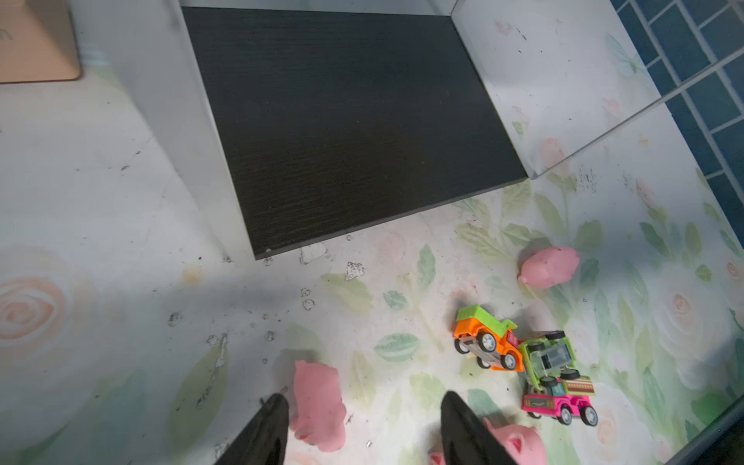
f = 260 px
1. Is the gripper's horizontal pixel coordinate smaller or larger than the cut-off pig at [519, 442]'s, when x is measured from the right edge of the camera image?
Larger.
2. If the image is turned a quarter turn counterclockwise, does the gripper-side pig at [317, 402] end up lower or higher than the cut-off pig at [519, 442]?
Lower.
